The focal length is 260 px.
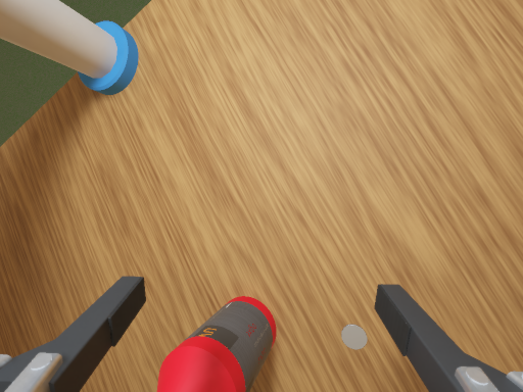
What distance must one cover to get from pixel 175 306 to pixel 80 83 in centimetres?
34.1

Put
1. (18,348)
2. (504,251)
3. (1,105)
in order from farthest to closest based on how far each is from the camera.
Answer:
1. (1,105)
2. (18,348)
3. (504,251)

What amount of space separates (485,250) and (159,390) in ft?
0.930

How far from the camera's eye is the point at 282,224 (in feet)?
0.935

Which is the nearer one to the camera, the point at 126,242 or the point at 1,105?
the point at 126,242

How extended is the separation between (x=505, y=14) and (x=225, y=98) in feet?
0.869

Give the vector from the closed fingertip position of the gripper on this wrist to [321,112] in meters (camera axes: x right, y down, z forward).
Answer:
(0.062, -0.129, 0.156)

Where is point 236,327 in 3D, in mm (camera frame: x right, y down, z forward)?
(-22, 117, 233)

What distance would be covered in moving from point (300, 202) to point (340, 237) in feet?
0.175

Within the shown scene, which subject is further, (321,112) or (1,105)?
(1,105)

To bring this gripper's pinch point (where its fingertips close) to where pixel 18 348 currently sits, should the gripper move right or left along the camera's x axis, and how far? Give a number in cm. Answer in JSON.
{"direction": "left", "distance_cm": 39.0}

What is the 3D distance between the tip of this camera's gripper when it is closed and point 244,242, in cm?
18.4

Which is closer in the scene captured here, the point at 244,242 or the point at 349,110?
the point at 349,110

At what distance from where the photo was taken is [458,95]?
0.767ft

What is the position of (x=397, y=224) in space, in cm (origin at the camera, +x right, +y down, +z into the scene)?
(12.9, 2.7, 24.9)

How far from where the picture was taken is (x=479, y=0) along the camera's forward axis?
0.229m

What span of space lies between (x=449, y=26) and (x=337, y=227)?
8.19 inches

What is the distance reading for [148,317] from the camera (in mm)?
342

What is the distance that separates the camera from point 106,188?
0.365m

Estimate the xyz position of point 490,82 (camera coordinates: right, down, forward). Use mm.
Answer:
(197, -98, 226)

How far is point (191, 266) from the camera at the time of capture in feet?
1.054

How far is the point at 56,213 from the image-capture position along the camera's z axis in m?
0.396

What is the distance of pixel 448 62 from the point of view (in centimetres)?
23.6

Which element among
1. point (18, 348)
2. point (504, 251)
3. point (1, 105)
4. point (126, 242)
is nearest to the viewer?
point (504, 251)

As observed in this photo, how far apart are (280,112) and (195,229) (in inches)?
6.63

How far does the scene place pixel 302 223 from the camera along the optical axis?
27.8 centimetres
